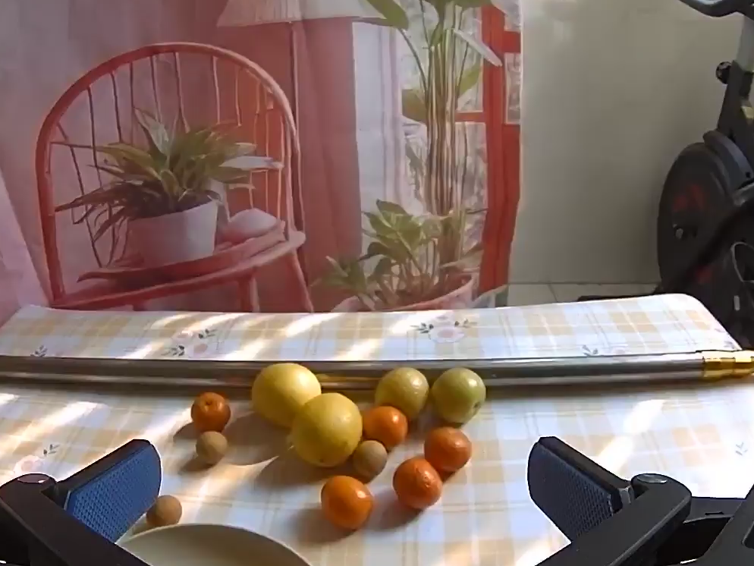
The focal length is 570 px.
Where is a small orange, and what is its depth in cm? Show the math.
Pixel: (347, 500)
Opposite edges: (322, 489), (370, 514)
Span in the image = √((370 - 322)² + (514 - 489)²) = 54 px
Actual span ≈ 3.8 cm
Depth = focal length · actual span / span in the image = 570 · 3.8 / 54 = 40.1 cm
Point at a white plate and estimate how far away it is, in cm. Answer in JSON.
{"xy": [220, 561], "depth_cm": 35.5}
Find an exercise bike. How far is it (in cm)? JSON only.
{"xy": [701, 215], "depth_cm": 111.9}
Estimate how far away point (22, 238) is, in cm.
71.3
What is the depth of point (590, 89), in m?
1.322
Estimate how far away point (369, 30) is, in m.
0.832
